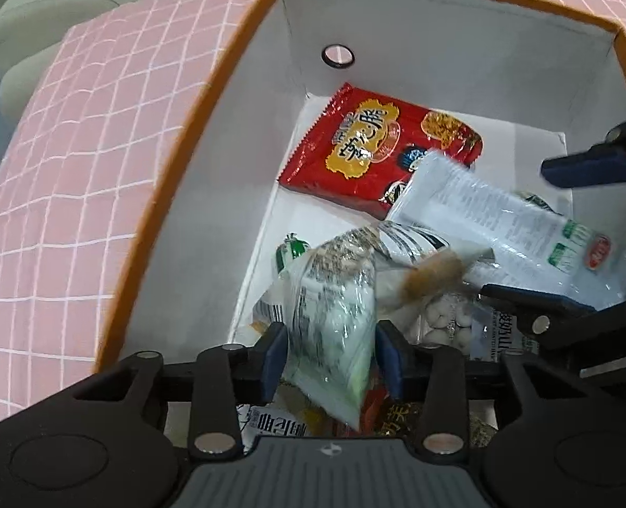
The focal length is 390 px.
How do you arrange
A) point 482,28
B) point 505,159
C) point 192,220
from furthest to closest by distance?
point 505,159, point 482,28, point 192,220

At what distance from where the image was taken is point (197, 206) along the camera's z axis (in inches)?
6.65

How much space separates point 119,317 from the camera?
127 mm

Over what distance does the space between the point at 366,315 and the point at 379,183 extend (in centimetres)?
11.9

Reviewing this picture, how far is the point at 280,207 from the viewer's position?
0.256 meters

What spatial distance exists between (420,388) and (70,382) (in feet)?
0.846

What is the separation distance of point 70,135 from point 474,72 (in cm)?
36.9

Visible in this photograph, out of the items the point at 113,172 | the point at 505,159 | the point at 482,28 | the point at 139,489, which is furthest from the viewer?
the point at 113,172

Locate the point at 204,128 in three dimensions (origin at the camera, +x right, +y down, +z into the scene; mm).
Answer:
(-49, -55, 160)

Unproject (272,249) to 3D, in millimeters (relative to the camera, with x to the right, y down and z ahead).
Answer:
(-26, -3, 246)

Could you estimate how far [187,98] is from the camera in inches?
12.18

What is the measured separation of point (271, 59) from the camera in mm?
211

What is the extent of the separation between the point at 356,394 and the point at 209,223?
4.23 inches

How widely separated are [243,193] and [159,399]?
148 millimetres

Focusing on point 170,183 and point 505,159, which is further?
point 505,159

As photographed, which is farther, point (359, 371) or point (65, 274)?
point (65, 274)

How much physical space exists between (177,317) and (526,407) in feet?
0.474

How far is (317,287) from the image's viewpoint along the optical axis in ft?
0.444

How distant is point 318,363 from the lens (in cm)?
13.2

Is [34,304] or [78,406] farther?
[34,304]

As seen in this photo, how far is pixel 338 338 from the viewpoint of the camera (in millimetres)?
126

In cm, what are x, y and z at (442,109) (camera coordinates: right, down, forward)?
(9.7, -10.9, 26.7)

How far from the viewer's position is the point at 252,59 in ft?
0.619
